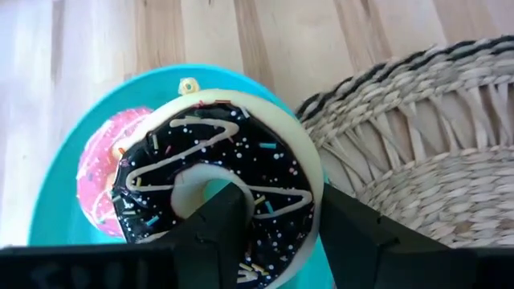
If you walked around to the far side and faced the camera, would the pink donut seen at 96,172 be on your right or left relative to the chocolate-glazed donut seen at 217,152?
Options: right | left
right
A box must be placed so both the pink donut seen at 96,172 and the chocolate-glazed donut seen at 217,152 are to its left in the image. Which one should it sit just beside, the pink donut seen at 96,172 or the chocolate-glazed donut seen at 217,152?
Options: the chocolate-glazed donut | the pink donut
the chocolate-glazed donut
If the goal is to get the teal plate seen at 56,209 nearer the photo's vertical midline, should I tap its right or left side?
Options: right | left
left
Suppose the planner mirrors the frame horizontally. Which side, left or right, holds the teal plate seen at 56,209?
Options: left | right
right
